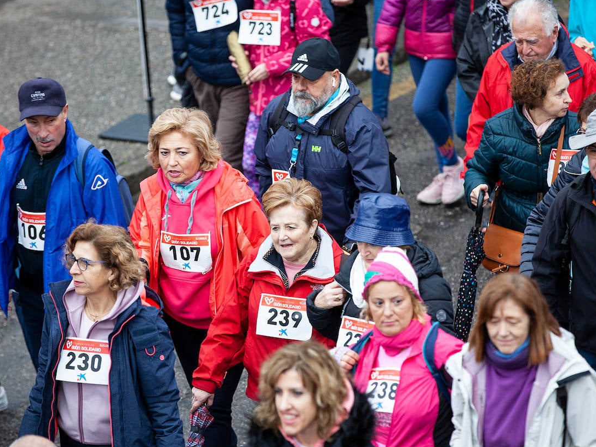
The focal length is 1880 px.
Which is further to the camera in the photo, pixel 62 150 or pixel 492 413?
pixel 62 150

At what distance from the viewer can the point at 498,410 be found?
23.5 feet

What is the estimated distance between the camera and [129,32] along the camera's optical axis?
76.9 ft

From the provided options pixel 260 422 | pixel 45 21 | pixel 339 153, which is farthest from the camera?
pixel 45 21

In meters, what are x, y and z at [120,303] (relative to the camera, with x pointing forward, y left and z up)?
(8.56, 0.81, -0.37)

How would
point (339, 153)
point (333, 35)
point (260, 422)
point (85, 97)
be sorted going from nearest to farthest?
point (260, 422) → point (339, 153) → point (333, 35) → point (85, 97)

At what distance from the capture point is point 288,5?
527 inches

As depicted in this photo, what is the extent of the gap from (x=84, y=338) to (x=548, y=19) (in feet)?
12.8

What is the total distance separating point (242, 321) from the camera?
379 inches

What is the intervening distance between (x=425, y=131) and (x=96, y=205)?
882 cm

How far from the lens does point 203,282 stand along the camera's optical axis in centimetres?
1012

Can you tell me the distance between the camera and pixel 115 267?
8659mm

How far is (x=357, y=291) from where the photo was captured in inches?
326

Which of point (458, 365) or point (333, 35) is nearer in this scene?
point (458, 365)

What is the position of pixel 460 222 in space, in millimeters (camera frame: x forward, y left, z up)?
(15547, -1348, 11)

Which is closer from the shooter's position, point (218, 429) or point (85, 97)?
point (218, 429)

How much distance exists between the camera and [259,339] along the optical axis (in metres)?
9.42

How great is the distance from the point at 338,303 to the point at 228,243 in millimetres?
1699

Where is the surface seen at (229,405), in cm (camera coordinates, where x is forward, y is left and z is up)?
(1003, 36, -97)

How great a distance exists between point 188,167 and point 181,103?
275 inches

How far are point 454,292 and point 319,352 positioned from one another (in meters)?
7.15

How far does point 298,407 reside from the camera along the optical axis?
6.56 meters

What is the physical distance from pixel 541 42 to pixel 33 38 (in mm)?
13128
